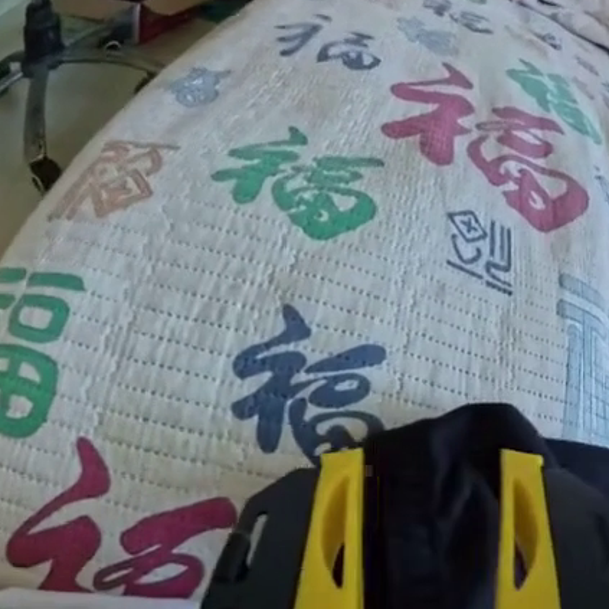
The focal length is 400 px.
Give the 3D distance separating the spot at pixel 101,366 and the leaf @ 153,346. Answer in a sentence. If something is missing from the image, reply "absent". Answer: absent
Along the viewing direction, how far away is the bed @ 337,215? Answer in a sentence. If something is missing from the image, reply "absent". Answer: The bed @ 337,215 lies at roughly 9.4 in from the camera.
